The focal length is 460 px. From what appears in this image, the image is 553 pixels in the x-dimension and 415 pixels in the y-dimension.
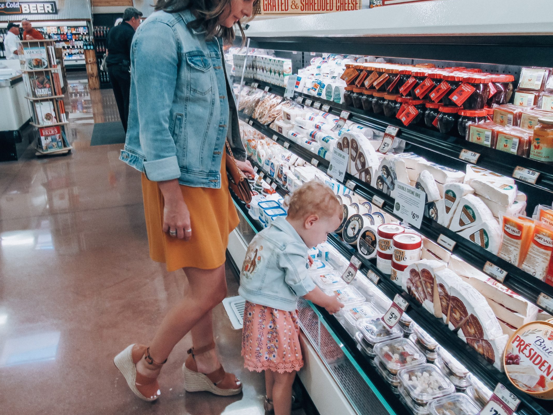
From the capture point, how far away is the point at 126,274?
11.1 feet

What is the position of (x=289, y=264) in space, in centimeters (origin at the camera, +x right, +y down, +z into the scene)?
(5, 22, 178)

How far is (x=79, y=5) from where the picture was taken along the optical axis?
56.1ft

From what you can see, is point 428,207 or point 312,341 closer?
point 428,207

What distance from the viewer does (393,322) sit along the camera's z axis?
1.74 meters

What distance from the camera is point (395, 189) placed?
1732 mm

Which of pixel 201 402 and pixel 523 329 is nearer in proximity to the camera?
pixel 523 329

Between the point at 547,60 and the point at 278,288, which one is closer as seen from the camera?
the point at 547,60

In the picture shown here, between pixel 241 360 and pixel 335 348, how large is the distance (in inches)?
25.3

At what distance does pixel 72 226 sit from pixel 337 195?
286cm

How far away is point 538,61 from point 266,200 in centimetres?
194

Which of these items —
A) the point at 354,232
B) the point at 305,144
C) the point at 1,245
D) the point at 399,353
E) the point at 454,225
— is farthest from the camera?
the point at 1,245

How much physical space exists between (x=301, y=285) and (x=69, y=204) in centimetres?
384

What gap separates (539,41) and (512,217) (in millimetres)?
484

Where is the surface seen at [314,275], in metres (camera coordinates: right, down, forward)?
(0.19, 0.35, 2.35)

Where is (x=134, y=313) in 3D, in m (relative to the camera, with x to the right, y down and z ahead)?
(-0.89, 0.66, 2.89)

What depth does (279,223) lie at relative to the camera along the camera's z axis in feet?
6.02

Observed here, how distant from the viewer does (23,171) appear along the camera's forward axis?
20.0ft

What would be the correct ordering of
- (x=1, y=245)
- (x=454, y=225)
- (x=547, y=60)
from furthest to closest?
(x=1, y=245)
(x=454, y=225)
(x=547, y=60)

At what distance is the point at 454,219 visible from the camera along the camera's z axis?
57.2 inches

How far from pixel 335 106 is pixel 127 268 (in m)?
2.09

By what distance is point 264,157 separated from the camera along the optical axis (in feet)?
11.3

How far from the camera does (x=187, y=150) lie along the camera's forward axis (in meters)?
1.61
